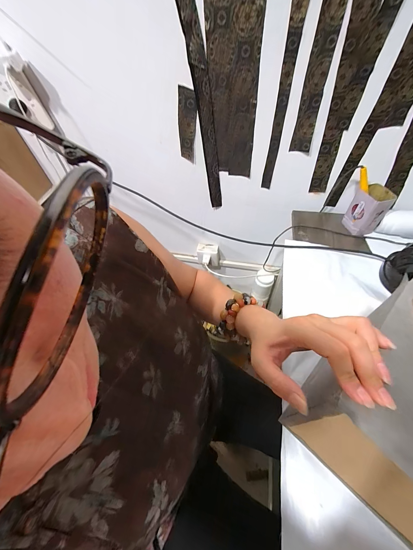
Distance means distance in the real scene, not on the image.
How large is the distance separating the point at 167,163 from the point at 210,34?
0.32 metres

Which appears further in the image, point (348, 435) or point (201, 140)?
point (201, 140)

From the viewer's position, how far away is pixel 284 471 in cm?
36.9

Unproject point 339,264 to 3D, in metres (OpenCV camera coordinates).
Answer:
(0.346, -0.027, 0.601)

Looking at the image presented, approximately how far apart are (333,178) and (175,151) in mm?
458

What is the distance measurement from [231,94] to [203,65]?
81 millimetres

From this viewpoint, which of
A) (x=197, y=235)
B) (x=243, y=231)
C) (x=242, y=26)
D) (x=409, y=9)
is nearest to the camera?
(x=409, y=9)

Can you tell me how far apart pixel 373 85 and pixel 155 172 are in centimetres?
59.4

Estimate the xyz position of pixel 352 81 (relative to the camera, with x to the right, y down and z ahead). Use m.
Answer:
(0.301, -0.399, 0.476)

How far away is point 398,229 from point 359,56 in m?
0.41

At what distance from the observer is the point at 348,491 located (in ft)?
1.14

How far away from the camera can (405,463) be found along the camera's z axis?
16.8cm

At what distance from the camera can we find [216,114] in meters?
0.57

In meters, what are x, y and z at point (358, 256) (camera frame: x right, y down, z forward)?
(0.385, -0.048, 0.583)

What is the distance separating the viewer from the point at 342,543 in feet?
1.05

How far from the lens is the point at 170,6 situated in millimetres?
448

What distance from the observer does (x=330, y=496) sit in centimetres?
34.7

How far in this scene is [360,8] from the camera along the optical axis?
1.328ft

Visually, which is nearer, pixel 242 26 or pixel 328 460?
pixel 328 460

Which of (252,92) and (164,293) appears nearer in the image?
(164,293)

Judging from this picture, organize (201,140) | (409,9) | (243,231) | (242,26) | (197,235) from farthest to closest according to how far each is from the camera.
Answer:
(197,235), (243,231), (201,140), (242,26), (409,9)

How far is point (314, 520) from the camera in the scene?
33.3 centimetres

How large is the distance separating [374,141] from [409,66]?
137 mm
